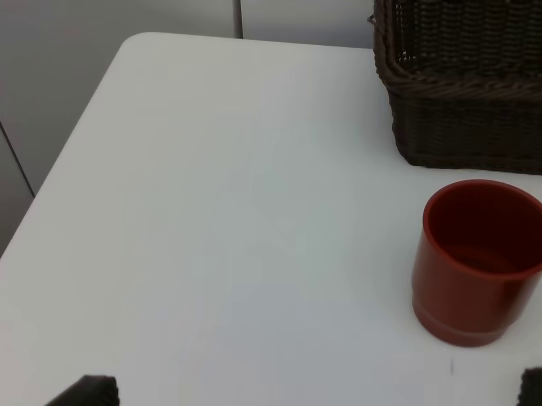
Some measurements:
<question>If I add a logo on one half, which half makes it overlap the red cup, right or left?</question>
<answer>Right</answer>
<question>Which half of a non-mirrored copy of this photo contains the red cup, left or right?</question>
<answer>Right</answer>
